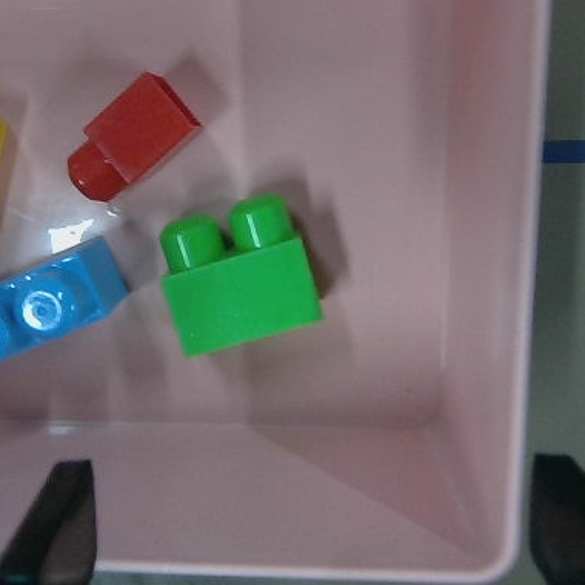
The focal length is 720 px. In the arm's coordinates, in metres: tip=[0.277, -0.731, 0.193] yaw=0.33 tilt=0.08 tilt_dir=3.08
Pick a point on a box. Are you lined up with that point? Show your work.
Box: pixel (339, 0)
Where the gripper would land: (309, 322)
Gap right in the picture ≈ 0.015 m
Gap up in the picture ≈ 0.140 m
Picture right, in the arm's axes = (cos(yaw), sin(yaw)) = (cos(0.33), sin(0.33)) = (0.946, 0.324)
Picture up, in the arm's axes = (-sin(yaw), cos(yaw)) = (-0.324, 0.946)
Move = gap right · picture right + gap up · picture up = 0.015 · (0.946, 0.324) + 0.140 · (-0.324, 0.946) = (-0.031, 0.137) m
Target = tip + move = (0.277, -0.731) + (-0.031, 0.137) = (0.246, -0.594) m
Length of the move = √((-0.031)² + 0.137²) = 0.140 m
Lined up (within 0.02 m)? 0.140 ≥ 0.02, so no
